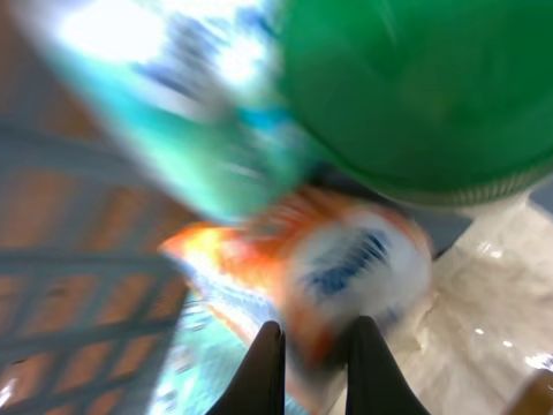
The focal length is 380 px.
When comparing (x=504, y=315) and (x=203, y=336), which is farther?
(x=203, y=336)

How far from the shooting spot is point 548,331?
10.8cm

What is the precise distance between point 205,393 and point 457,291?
4.04 inches

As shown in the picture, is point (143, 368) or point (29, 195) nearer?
point (29, 195)

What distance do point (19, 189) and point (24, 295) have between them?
1.55 inches

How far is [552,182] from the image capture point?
12.0 centimetres

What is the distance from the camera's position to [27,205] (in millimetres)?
99

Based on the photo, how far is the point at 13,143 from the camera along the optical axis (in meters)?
0.088

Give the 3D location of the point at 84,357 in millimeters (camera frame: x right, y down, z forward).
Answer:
(-75, 59, 152)

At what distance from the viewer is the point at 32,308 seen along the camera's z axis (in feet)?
0.399

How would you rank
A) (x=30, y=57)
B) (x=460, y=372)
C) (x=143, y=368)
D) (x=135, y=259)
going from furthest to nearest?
(x=143, y=368) → (x=135, y=259) → (x=460, y=372) → (x=30, y=57)

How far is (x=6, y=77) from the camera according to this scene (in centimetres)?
7.9

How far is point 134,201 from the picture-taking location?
11.8cm

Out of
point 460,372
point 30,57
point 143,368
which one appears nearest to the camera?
point 30,57

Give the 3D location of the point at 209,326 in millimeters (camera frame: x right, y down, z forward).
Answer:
(-26, 46, 147)

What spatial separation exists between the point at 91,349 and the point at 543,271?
167mm

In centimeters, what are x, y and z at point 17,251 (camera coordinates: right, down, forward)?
(-7.0, 1.2, 10.6)

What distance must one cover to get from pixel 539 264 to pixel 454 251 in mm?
27

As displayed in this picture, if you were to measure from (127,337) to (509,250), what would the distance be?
152 millimetres

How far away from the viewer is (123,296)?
5.65 inches

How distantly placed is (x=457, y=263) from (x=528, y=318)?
0.027m

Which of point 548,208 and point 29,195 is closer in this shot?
point 29,195

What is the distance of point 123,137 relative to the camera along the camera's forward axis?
101 mm
